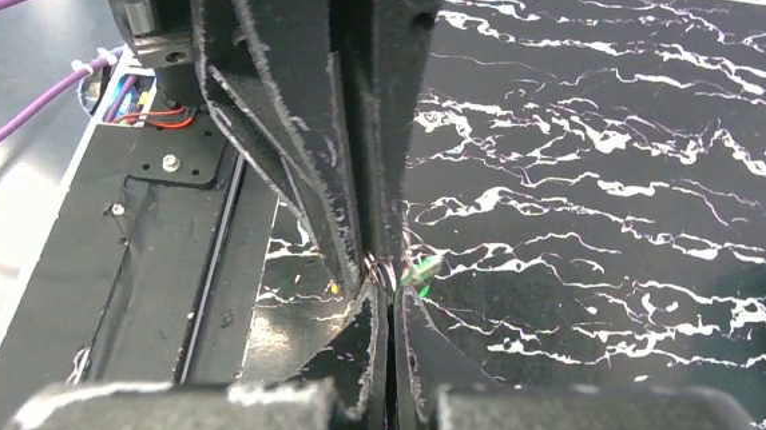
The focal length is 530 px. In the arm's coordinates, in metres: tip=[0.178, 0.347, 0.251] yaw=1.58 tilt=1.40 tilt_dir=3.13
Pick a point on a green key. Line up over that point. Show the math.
Green key: at (419, 271)
Where the gripper would land: (390, 295)
Gap right in the image: about 0.047 m
Gap up in the image: about 0.119 m
Image right, in the arm's axes = (cos(yaw), sin(yaw)) = (cos(1.58), sin(1.58)) = (-0.009, 1.000)
Image up, in the arm's axes = (-sin(yaw), cos(yaw)) = (-1.000, -0.009)
Move = gap right * image right + gap up * image up = 0.047 * (-0.009, 1.000) + 0.119 * (-1.000, -0.009) = (-0.119, 0.046) m
New position = tip + move = (0.178, 0.347) + (-0.119, 0.046) = (0.059, 0.393) m
Length of the move = sqrt((-0.119)^2 + 0.046^2) = 0.128 m
Already lined up (within 0.02 m)? 0.128 >= 0.02, so no
